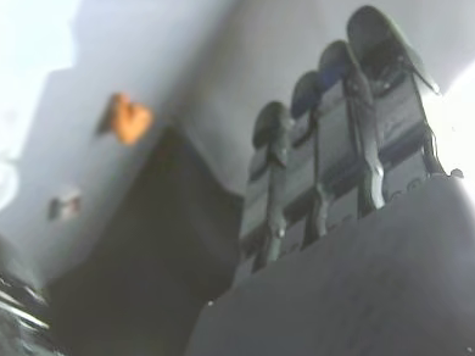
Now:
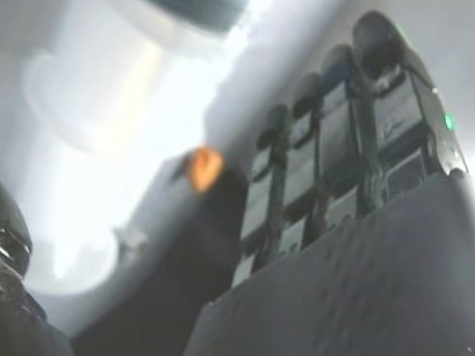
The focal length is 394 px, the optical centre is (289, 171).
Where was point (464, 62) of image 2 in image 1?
hidden
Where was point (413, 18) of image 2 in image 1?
out of view
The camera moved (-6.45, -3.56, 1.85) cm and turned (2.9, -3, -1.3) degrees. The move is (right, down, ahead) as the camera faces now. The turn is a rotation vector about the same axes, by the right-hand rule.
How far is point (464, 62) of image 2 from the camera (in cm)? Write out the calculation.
Same point in image 1: hidden, so can't triangulate
Depth by eye ≈ 47.3 cm
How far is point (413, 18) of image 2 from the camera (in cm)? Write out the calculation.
Same point in image 1: out of view, so can't triangulate
Depth by eye ≈ 46.8 cm
